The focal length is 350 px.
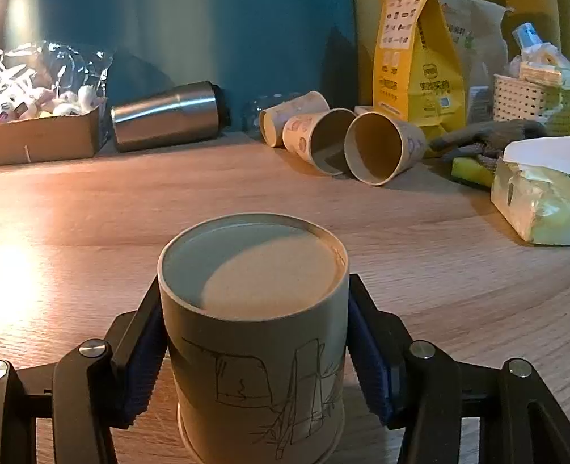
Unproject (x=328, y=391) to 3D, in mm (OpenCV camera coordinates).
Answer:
(14, 48, 97)

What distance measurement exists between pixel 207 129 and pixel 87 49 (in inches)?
10.35

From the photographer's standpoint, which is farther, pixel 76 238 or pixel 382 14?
pixel 382 14

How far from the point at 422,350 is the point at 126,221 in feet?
0.876

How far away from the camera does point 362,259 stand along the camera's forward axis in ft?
0.786

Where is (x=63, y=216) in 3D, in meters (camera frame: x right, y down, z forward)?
(-0.207, -0.010, 0.281)

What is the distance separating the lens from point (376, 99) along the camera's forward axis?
1.662ft

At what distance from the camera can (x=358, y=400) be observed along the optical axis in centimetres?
14.3

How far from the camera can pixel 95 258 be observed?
22.9cm

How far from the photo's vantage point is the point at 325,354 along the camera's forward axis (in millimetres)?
89

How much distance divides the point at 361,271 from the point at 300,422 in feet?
0.471

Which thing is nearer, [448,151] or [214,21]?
[448,151]

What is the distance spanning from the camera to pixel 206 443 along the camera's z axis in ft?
0.335

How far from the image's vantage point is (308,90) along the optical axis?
1.841 ft

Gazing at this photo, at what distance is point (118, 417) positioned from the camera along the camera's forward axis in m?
0.065

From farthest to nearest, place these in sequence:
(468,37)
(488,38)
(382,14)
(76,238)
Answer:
1. (382,14)
2. (468,37)
3. (488,38)
4. (76,238)

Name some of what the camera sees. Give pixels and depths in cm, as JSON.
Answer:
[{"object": "brown paper cup", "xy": [256, 346], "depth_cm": 7.9}, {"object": "tissue pack", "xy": [557, 193], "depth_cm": 21.7}, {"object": "wooden table", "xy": [460, 261], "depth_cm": 23.2}]

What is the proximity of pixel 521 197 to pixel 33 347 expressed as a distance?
35.6 centimetres
